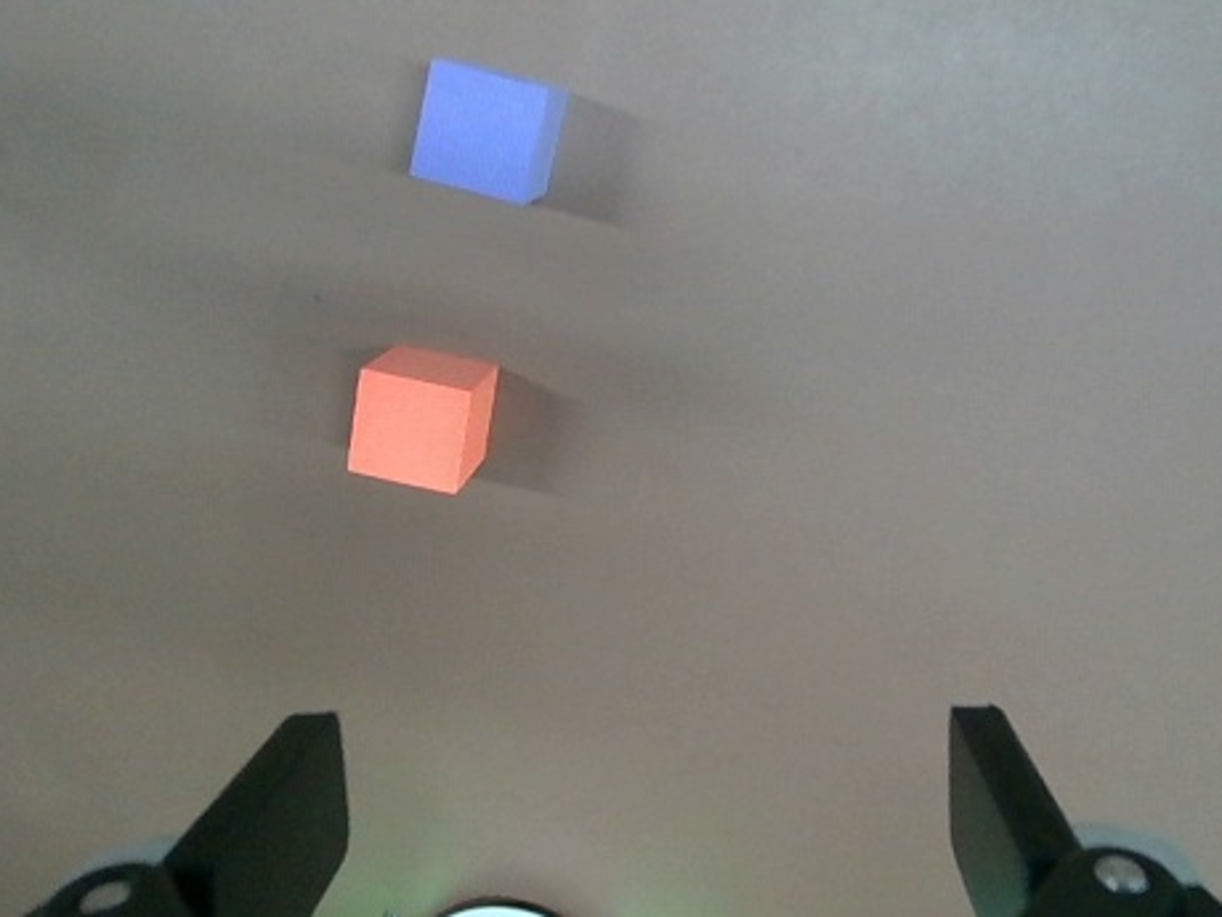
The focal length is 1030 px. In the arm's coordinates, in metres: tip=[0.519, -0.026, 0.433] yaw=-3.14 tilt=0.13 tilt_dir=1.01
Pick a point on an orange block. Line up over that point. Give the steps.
Orange block: at (423, 421)
Where the gripper would land: (743, 284)
Offset right in the image: about -0.170 m
Offset up in the image: about -0.064 m
Image right, in the arm's axes = (cos(yaw), sin(yaw)) = (cos(-3.14), sin(-3.14)) = (-1.000, -0.002)
Image up, in the arm's axes = (-sin(yaw), cos(yaw)) = (0.002, -1.000)
Move = offset right * image right + offset up * image up = -0.170 * (-1.000, -0.002) + (-0.064) * (0.002, -1.000) = (0.170, 0.064) m
Target = tip + move = (0.519, -0.026) + (0.170, 0.064) = (0.689, 0.038) m
Distance to move = sqrt(0.170^2 + 0.064^2) = 0.182 m
Already lined up (within 0.02 m)? 0.182 >= 0.02, so no
